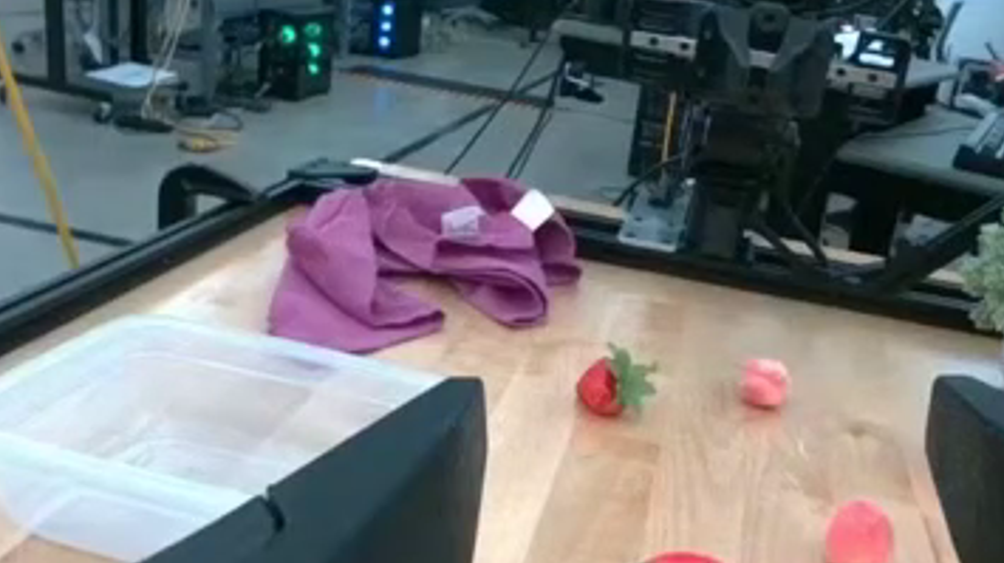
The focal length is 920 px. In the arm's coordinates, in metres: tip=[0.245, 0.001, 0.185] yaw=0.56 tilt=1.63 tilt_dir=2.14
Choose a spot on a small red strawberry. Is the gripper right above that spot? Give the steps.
Small red strawberry: at (612, 383)
Going straight down, the gripper lands: below the image
Error right in the image ≈ 0.005 m
Error up in the image ≈ 0.378 m
Image right, in the arm's axes = (cos(yaw), sin(yaw)) = (cos(0.56), sin(0.56)) = (0.847, 0.531)
Image up, in the arm's axes = (-sin(yaw), cos(yaw)) = (-0.531, 0.847)
Move = error right × image right + error up × image up = 0.005 × (0.847, 0.531) + 0.378 × (-0.531, 0.847) = (-0.196, 0.323) m
Target = tip + move = (0.245, 0.001) + (-0.196, 0.323) = (0.049, 0.324) m
Length of the move = √((-0.196)² + 0.323²) = 0.378 m
Lined up (within 0.02 m)? 0.378 ≥ 0.02, so no
